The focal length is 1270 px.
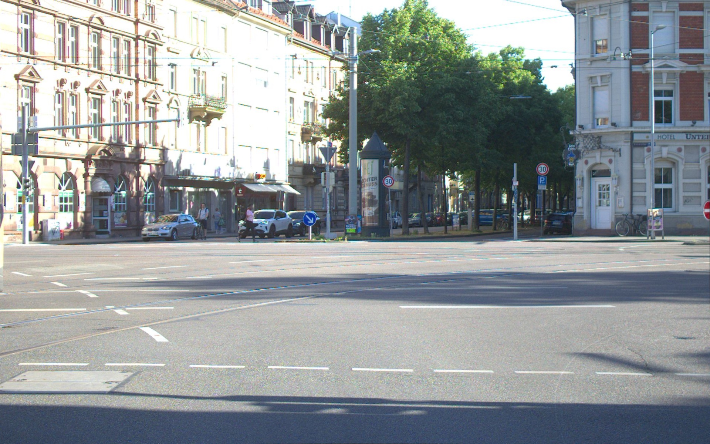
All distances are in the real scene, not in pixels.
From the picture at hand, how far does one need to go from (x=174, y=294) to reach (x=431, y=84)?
169 feet

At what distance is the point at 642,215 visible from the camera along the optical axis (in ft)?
188

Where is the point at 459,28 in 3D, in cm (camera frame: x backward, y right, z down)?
(-7082, 598, -1049)

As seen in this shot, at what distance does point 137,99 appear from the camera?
72178 mm

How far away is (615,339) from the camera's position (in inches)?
532

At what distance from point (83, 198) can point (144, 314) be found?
52674mm

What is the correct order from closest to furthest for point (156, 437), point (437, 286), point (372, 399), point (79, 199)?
point (156, 437) < point (372, 399) < point (437, 286) < point (79, 199)

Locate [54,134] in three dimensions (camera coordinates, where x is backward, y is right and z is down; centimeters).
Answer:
(-6283, -1480, -410)

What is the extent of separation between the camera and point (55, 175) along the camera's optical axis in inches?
2484

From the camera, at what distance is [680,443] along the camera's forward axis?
7.98 metres

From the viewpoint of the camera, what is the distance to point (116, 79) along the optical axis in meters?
69.7

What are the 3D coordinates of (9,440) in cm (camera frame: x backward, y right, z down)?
(-758, -206, 132)

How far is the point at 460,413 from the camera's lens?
886 cm

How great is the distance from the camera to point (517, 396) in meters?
9.77

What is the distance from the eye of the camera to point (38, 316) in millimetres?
15297

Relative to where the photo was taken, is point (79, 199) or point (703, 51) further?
point (79, 199)

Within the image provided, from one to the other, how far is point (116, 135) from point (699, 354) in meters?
59.7

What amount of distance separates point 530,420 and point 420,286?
12.0m

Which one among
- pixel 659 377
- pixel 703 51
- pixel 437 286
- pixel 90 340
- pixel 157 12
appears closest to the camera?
pixel 659 377

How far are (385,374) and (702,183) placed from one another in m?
49.4

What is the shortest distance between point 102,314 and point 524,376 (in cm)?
665

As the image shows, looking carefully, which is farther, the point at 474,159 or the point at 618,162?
the point at 474,159
